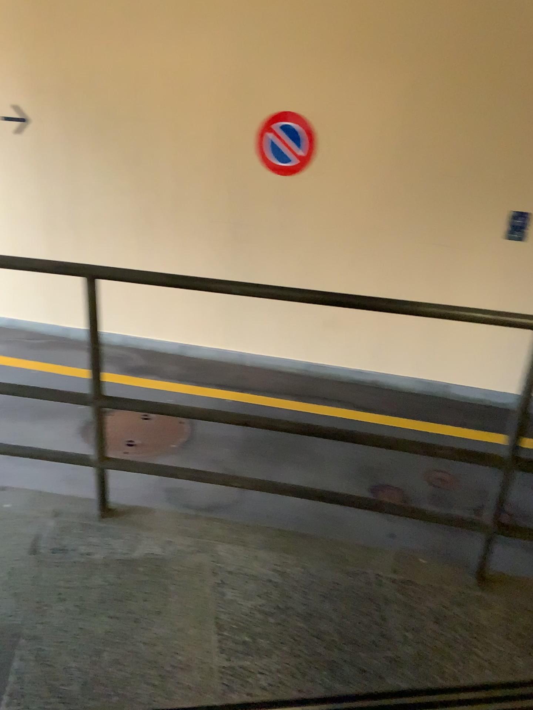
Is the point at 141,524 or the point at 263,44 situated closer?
the point at 141,524

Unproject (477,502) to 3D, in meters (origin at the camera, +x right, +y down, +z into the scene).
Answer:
(1.34, 0.98, 3.71)

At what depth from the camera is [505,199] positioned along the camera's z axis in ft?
15.1

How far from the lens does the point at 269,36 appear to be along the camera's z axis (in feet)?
15.2

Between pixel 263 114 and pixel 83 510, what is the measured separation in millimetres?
3767

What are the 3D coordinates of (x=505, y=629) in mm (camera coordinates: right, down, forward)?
(730, 860, 1789)

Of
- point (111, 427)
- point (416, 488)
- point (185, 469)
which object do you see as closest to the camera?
point (185, 469)

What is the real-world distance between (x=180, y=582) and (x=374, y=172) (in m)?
3.79

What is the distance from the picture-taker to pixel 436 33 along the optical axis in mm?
4297

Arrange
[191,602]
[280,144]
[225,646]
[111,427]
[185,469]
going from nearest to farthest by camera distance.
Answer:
[225,646], [191,602], [185,469], [111,427], [280,144]

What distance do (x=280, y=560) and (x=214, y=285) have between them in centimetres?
95

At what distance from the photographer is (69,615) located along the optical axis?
5.65ft

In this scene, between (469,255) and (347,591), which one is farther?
(469,255)

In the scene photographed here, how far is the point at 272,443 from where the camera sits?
14.3 ft

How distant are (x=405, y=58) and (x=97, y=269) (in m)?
3.60

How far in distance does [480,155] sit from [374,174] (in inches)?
31.8

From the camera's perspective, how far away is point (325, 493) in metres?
1.86

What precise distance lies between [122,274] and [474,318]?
1033 millimetres

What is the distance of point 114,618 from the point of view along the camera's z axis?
1.72m

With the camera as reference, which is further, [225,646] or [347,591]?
[347,591]

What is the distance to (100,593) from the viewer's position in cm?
180

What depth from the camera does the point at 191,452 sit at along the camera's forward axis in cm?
439

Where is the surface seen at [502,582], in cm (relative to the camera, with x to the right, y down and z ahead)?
(80, 79, 198)
